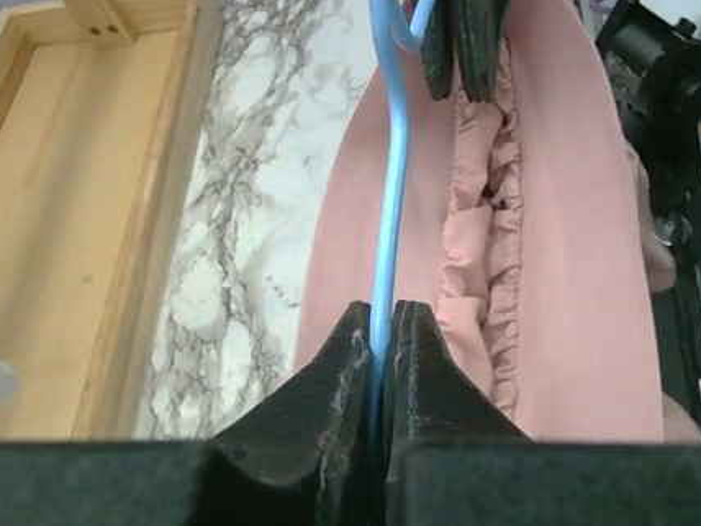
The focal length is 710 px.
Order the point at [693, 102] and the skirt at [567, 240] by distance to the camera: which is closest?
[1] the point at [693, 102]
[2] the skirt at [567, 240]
2
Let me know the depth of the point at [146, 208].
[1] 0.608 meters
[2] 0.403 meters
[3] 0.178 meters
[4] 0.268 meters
1
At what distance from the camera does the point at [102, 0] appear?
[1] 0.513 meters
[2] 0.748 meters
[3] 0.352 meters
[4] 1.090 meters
2
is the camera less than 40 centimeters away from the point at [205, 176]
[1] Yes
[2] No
2
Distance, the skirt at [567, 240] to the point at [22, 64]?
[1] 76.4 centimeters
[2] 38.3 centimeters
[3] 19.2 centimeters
1
